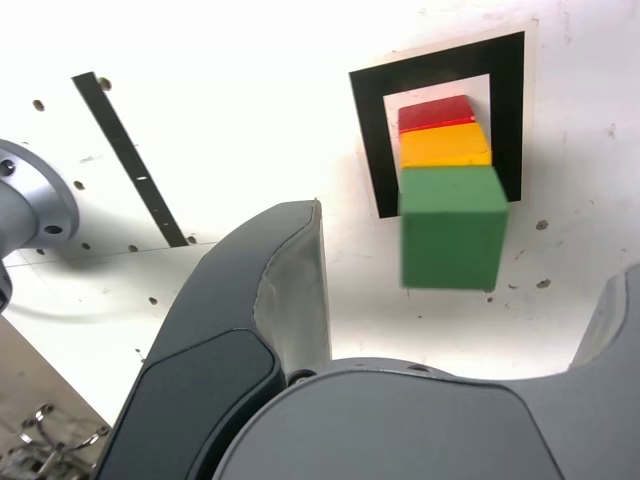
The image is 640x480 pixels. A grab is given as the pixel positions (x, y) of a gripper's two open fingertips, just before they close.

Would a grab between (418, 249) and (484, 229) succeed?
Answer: No

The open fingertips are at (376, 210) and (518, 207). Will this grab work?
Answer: Yes

